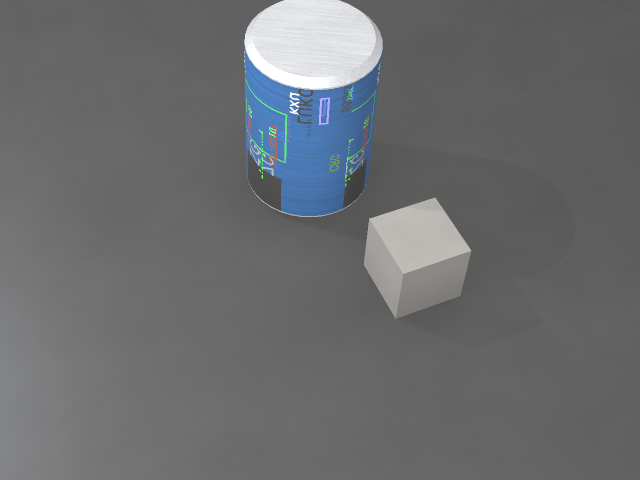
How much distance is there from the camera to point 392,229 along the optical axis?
1.887ft

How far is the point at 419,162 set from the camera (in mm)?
664

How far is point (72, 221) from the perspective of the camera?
62.2 cm

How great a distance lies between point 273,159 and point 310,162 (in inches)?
0.86

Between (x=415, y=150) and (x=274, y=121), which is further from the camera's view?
(x=415, y=150)

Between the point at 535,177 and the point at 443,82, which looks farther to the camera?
the point at 443,82

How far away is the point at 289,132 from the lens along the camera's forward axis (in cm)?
57.5

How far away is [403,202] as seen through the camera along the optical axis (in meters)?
0.642

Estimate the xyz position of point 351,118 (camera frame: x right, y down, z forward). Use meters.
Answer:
(0.017, -0.065, 0.573)

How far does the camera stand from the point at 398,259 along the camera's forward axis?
0.562m

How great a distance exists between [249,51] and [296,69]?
30 mm

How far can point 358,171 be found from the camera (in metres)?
0.616

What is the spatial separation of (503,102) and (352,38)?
0.170 m

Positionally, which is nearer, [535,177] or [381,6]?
[535,177]

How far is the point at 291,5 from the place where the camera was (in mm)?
582

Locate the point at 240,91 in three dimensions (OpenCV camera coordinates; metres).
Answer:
(-0.052, -0.097, 0.697)

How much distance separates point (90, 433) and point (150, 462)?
0.115ft

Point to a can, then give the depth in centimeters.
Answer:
[310, 104], 55.6 centimeters
